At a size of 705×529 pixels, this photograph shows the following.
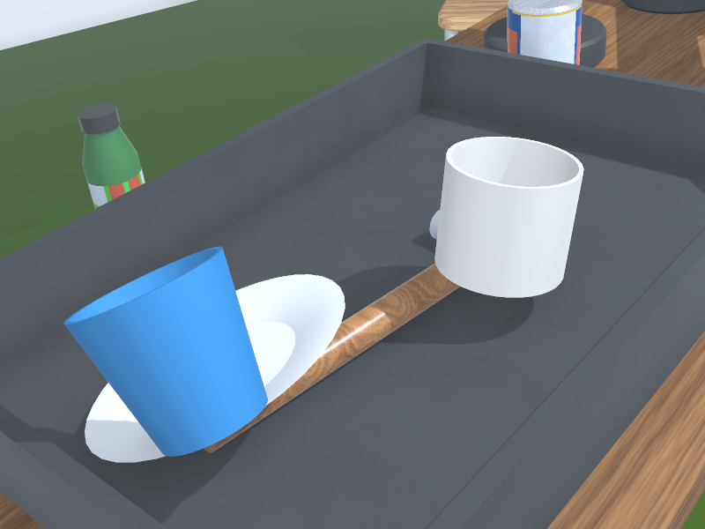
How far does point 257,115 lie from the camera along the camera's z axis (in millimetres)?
2610

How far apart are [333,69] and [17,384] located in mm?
2368

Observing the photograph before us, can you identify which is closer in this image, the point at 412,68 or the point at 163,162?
the point at 412,68

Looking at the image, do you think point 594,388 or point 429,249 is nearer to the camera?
point 594,388

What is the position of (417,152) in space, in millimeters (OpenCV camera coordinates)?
(64, -109, 864)

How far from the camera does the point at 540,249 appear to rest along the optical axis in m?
0.57

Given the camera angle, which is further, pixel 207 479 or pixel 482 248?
pixel 482 248

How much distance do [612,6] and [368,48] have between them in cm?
188.5

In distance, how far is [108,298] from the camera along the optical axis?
0.50m

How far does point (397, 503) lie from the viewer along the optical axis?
1.625 ft

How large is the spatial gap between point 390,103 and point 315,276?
0.35m

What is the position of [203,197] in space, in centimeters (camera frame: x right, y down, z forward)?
(-12.6, -5.6, 74.1)

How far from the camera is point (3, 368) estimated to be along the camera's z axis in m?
0.64

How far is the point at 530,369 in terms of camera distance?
57.9 cm

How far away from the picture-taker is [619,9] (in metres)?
1.17

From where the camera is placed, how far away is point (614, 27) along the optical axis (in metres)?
1.11

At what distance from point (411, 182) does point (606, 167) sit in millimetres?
177
